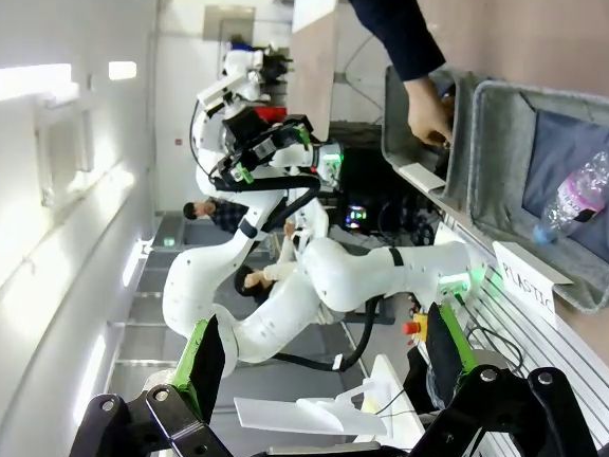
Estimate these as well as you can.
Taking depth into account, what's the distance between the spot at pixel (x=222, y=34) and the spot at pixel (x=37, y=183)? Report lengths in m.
4.09
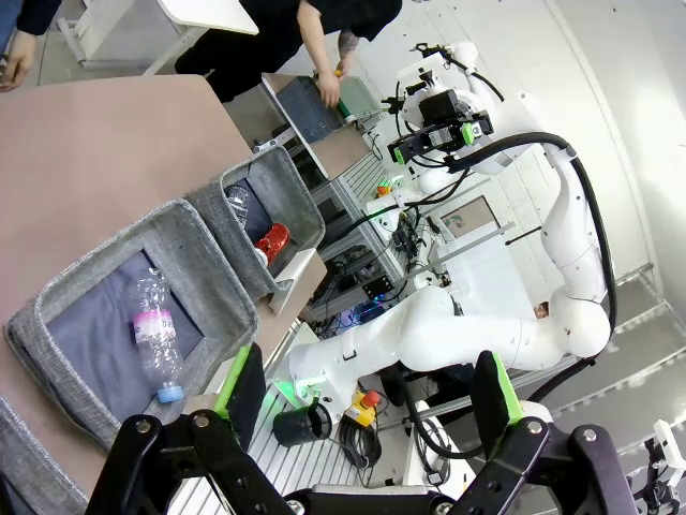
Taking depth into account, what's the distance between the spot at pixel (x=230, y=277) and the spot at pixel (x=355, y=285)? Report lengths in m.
1.66
